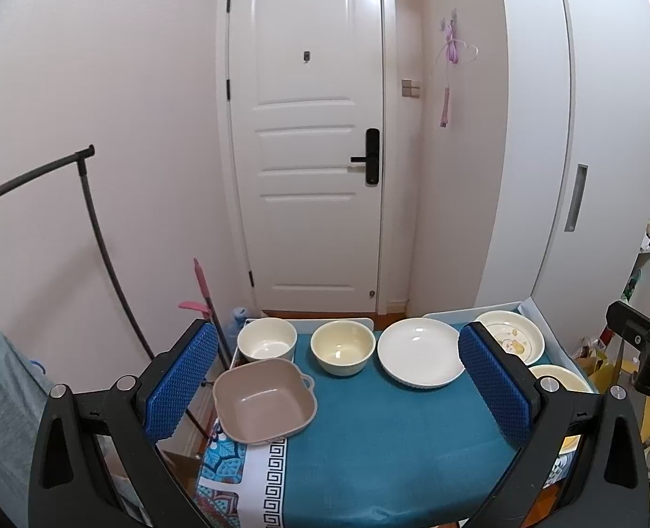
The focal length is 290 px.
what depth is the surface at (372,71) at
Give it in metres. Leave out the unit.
1.13
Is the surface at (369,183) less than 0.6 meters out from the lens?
no
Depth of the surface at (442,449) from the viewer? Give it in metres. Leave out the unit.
0.39
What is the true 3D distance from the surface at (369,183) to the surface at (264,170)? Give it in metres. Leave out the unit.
0.56
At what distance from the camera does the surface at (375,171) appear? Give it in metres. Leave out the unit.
1.36
